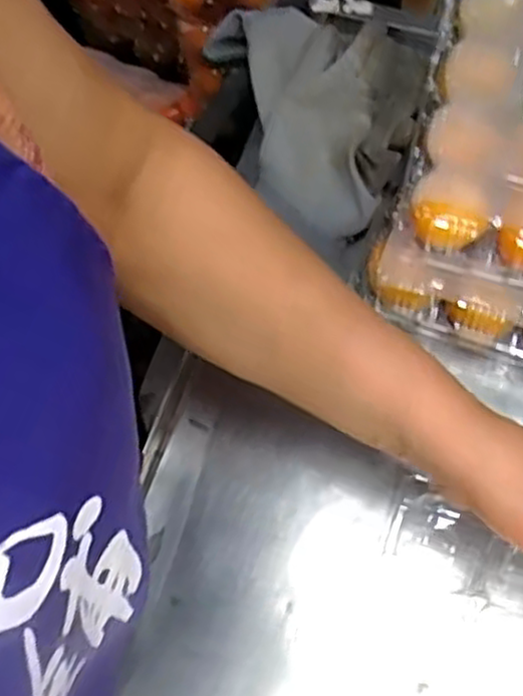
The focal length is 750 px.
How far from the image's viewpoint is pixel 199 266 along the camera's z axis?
1.178 ft

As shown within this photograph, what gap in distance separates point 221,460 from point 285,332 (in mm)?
152

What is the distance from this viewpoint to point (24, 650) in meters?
0.237

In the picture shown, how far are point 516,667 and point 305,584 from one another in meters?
0.133

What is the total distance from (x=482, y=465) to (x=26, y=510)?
0.196 metres

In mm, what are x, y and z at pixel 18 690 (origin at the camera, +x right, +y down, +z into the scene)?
(-71, 104, 235)

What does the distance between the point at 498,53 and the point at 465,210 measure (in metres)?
0.119

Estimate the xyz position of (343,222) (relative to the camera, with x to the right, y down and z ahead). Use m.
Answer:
(0.060, -0.086, 0.530)

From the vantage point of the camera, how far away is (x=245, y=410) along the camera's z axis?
494 millimetres

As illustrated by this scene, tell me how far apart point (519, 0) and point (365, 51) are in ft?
0.378

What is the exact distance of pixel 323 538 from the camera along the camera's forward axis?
0.454m

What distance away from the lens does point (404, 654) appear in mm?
416

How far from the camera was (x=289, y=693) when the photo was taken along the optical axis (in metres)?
0.422

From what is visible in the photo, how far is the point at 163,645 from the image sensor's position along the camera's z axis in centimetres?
43.8

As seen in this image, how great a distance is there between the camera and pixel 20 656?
0.774ft

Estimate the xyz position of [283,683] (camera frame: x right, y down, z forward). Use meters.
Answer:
(0.014, 0.194, 0.424)

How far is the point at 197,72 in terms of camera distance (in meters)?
0.764
